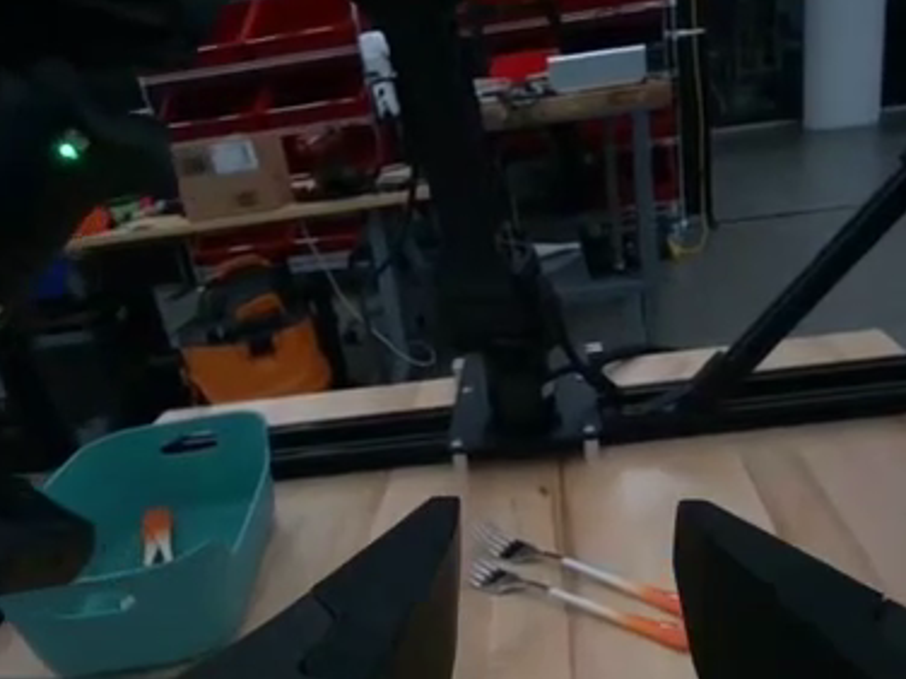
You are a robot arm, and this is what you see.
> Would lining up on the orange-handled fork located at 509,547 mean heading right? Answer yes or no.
no
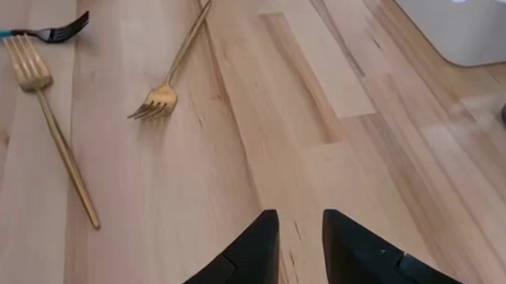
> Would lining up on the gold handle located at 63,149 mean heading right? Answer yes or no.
no
